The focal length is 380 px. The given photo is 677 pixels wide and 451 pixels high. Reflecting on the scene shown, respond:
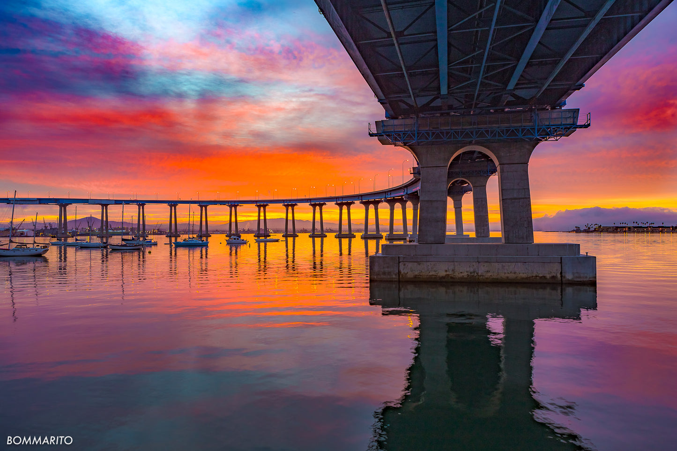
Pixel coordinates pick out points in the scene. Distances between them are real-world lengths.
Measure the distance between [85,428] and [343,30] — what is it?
65.4 ft

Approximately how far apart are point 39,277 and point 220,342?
3706 cm

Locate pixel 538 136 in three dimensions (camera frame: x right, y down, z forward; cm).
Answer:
(1552, -688, 2973)

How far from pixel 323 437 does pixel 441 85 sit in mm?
24756

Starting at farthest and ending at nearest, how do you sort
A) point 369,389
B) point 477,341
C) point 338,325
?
point 338,325
point 477,341
point 369,389

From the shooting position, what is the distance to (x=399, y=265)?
30.2 meters

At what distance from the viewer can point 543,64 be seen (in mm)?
25797

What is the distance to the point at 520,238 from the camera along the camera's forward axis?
2986 centimetres

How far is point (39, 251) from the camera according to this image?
250 ft

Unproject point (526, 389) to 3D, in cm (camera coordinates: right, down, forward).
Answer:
(492, 430, 1000)

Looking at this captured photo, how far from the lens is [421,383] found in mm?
10477

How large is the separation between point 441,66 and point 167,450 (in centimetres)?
2325

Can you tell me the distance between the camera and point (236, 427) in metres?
8.09

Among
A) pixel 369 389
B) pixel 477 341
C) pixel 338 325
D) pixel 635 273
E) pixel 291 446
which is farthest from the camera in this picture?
pixel 635 273

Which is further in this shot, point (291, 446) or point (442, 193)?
point (442, 193)

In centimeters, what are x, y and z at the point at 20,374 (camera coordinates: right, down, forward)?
(-947, 444, 1140)

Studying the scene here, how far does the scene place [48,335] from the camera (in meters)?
16.2

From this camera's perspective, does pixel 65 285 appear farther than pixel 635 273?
No

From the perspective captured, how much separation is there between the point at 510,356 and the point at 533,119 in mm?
23956

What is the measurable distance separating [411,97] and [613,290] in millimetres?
20781

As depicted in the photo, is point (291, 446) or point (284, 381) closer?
point (291, 446)

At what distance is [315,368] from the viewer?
461 inches

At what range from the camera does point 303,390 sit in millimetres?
9969
